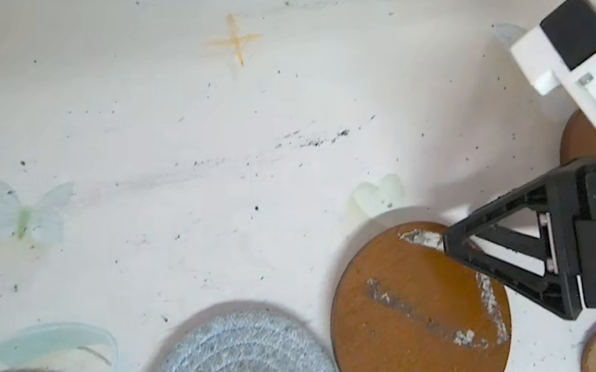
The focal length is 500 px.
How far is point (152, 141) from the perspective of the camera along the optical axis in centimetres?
31.8

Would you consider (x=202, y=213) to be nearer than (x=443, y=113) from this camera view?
Yes

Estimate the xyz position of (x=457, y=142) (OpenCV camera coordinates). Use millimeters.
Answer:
(112, -29, 331)

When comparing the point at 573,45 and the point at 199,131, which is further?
the point at 199,131

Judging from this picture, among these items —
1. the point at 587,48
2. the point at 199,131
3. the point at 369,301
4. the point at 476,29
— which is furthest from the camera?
the point at 476,29

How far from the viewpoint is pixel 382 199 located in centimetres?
32.0

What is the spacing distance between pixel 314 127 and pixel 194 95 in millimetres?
76

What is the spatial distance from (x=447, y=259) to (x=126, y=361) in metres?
0.182

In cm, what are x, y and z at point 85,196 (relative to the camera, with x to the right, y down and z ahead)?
(-11.2, 0.3, 30.9)

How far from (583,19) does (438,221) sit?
14.8cm

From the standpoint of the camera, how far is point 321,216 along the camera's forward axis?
0.315 meters

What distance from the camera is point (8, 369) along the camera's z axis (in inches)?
11.41

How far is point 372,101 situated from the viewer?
0.333 metres

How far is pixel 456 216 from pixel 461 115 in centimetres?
6.8

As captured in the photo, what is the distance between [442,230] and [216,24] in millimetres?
194

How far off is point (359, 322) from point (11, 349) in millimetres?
173

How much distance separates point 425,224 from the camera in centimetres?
31.6

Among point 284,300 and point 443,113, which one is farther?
point 443,113

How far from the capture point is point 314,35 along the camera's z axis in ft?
1.117

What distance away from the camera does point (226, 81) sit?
329mm

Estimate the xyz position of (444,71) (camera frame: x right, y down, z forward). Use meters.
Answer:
(0.106, -0.078, 0.342)

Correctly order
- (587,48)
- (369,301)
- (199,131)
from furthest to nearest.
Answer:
(199,131)
(369,301)
(587,48)

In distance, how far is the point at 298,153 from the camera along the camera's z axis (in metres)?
0.322
